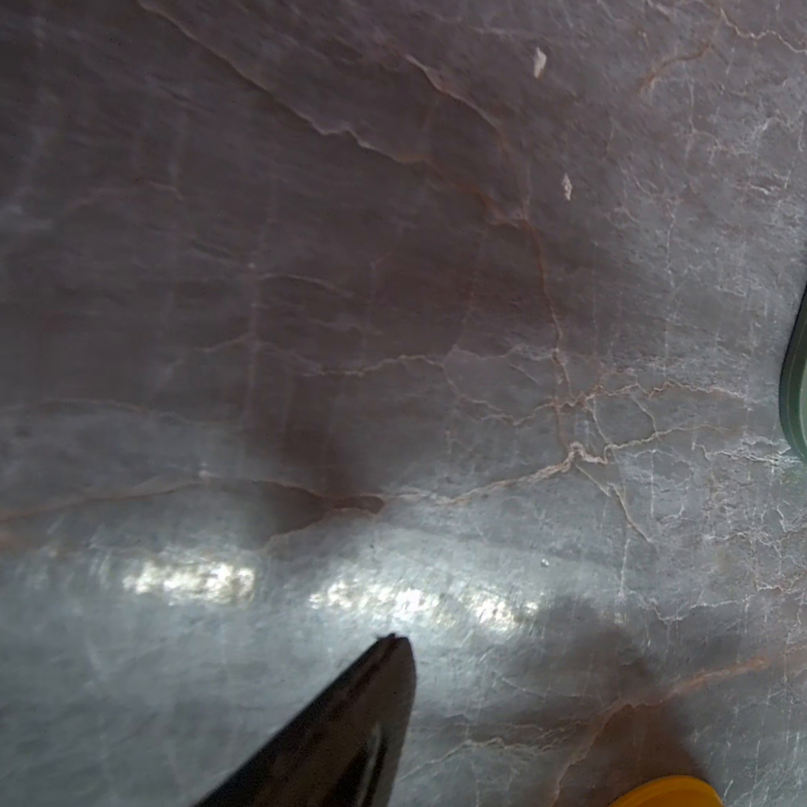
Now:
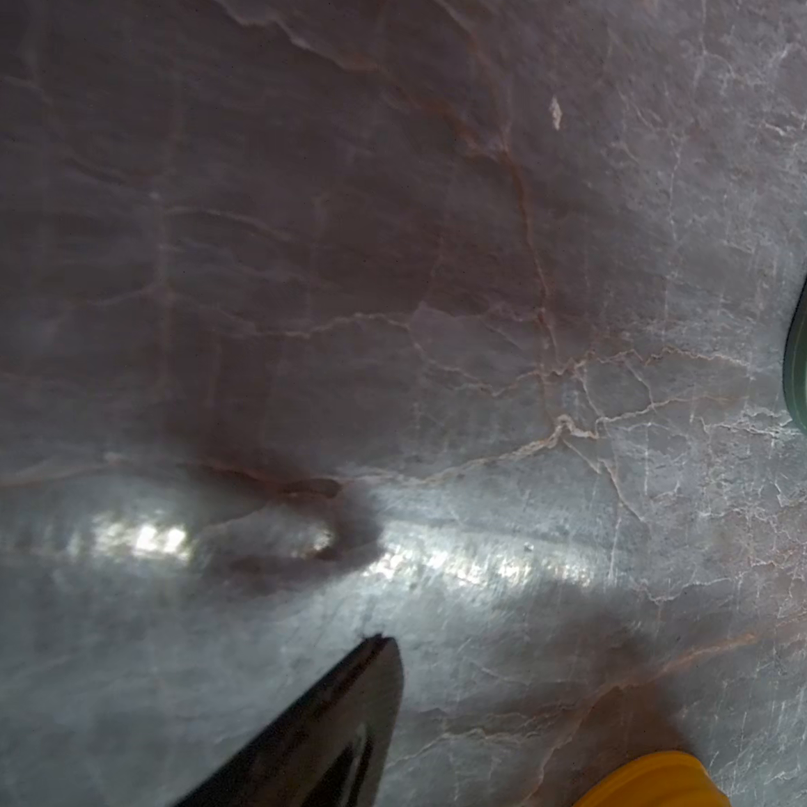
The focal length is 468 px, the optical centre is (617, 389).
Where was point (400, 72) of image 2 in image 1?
[441, 162]
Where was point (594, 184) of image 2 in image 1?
[601, 243]
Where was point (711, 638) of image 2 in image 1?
[720, 661]
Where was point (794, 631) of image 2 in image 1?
[805, 659]
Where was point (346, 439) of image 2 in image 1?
[389, 461]
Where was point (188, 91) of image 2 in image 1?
[281, 186]
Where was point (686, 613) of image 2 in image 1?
[694, 634]
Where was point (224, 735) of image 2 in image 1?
[276, 727]
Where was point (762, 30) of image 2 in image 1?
[744, 109]
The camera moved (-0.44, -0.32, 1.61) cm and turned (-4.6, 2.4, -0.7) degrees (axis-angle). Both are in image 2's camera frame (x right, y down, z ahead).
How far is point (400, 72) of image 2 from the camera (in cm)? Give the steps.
In image 1: (441, 162)
Lens distortion: small, but non-square pixels can throw off triangulation
Depth ≈ 9.3 cm
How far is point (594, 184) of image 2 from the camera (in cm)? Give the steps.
In image 1: (601, 243)
Lens distortion: small, but non-square pixels can throw off triangulation
Depth ≈ 11.8 cm
